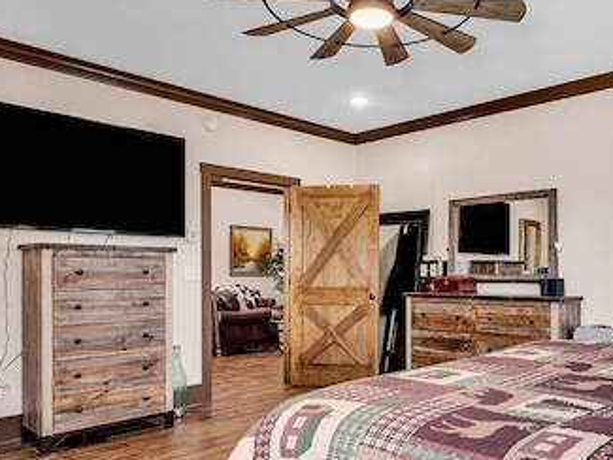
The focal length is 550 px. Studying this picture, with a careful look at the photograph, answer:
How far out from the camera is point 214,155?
5.16m

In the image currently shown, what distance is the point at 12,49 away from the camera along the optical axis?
413cm

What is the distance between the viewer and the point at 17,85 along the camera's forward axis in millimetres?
4204

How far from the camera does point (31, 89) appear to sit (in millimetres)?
4256

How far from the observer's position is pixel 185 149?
4.97 metres

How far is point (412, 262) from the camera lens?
5681 mm

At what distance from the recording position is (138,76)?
15.3 feet

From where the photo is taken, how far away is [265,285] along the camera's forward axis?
9.75 meters

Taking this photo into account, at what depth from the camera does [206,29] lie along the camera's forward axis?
3749 mm

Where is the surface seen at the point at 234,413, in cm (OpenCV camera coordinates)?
(-56, 150, 447)

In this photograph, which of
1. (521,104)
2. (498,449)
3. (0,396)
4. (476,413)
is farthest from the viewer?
(521,104)

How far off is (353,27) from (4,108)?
255 cm

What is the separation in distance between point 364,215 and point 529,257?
1628mm

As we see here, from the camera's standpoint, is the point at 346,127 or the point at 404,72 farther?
the point at 346,127

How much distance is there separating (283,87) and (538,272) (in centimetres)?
267

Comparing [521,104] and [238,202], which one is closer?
[521,104]

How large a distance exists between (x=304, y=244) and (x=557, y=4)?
316cm

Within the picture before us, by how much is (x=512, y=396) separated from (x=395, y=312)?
14.5 ft

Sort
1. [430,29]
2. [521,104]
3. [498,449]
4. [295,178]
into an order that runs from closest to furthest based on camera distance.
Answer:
[498,449], [430,29], [521,104], [295,178]

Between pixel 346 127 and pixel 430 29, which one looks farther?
pixel 346 127

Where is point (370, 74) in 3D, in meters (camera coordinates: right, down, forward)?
(0.53, -1.20, 4.39)

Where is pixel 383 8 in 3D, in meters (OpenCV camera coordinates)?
(0.36, -0.97, 2.49)

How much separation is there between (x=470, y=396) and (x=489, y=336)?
2972 millimetres
